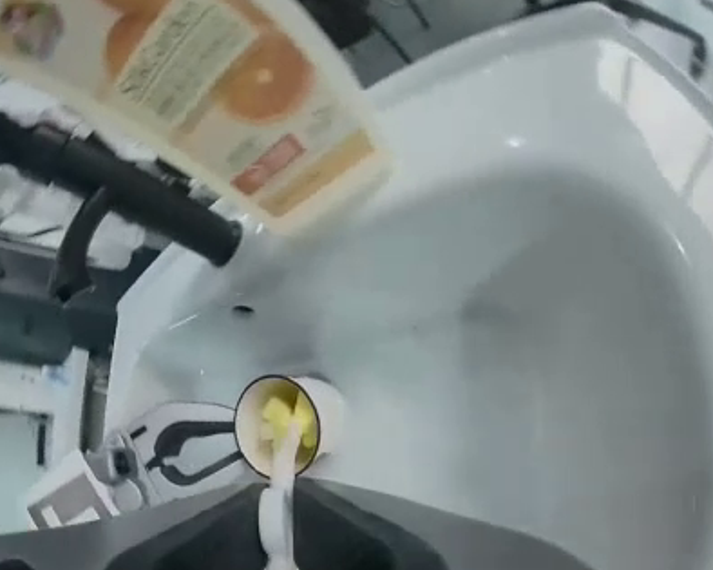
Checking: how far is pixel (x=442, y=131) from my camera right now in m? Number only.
0.162
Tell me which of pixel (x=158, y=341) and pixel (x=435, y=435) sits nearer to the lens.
pixel (x=435, y=435)
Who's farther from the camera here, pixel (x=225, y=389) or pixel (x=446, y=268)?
pixel (x=225, y=389)
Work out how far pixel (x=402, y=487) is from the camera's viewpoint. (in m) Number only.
0.190
